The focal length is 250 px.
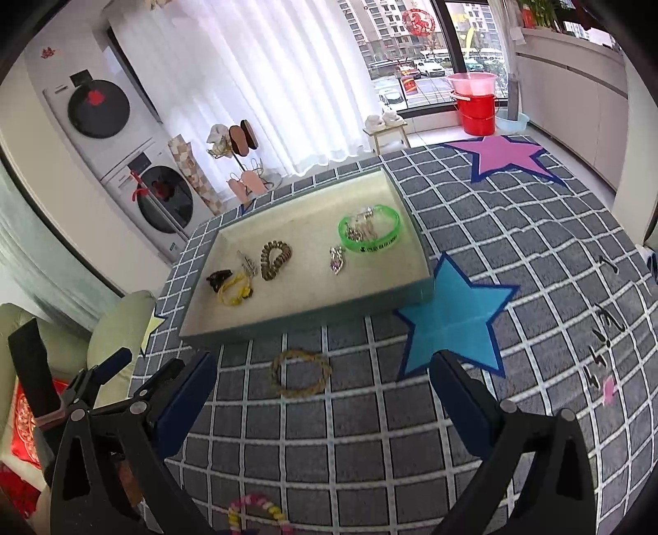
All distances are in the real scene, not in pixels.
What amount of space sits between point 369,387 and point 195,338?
20.4 centimetres

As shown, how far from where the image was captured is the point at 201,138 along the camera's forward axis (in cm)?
163.4

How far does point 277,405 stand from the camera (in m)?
0.21

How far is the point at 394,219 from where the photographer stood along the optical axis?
288mm

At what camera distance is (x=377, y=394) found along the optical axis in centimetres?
18.3

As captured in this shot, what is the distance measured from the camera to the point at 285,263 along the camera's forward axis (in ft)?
1.05

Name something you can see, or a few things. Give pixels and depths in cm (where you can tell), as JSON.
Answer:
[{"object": "tray", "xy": [312, 319], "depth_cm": 22.9}, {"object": "braided bracelet", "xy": [301, 372]}]

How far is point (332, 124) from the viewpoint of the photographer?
1568 mm

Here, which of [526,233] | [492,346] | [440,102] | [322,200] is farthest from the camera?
[440,102]

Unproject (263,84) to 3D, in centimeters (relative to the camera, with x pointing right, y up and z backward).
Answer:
(-40.6, 134.9, -132.3)

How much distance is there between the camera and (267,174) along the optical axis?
6.145 feet

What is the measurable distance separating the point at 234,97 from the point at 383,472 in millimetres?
2049

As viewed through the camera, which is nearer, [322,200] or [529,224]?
[529,224]

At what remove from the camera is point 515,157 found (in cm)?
28.6

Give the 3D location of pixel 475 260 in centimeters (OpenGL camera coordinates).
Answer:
(15.2, 2.0, -21.9)

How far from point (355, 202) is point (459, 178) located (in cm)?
15.9

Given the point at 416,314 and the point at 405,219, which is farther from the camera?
the point at 405,219

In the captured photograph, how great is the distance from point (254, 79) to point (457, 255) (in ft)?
5.98
